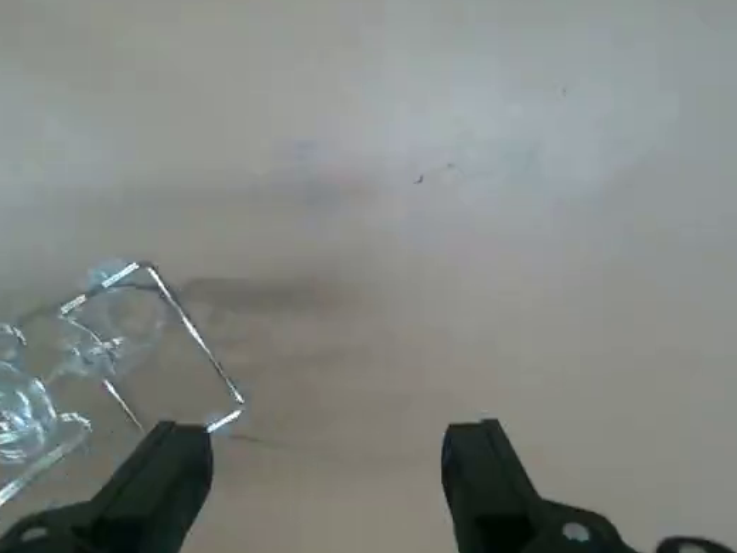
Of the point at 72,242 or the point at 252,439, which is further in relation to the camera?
the point at 252,439

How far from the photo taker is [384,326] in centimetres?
59.9

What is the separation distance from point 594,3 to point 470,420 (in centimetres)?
45.6

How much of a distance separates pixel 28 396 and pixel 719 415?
2.557ft

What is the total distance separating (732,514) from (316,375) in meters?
0.518

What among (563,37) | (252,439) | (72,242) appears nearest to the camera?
(563,37)

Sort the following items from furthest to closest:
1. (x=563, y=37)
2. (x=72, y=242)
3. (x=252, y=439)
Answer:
(x=252, y=439) → (x=72, y=242) → (x=563, y=37)

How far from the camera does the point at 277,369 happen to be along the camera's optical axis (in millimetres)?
608

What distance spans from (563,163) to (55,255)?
0.544 metres

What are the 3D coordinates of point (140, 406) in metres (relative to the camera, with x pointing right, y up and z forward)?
(-0.256, -0.146, 0.616)

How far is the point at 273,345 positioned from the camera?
0.602 meters

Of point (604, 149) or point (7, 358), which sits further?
point (7, 358)

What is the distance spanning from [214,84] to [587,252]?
42.6 centimetres

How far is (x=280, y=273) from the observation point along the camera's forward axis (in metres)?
0.585

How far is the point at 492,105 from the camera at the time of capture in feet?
1.805

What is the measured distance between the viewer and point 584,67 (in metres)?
0.542

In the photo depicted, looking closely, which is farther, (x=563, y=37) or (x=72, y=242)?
(x=72, y=242)

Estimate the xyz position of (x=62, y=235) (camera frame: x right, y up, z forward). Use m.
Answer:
(-0.324, 0.044, 0.575)

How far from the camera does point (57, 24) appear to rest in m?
0.530

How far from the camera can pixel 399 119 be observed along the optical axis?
0.553m

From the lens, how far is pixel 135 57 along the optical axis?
1.763 ft

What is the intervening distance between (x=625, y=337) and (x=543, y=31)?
0.336 m

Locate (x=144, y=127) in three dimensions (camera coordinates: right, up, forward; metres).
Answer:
(-0.229, 0.152, 0.552)
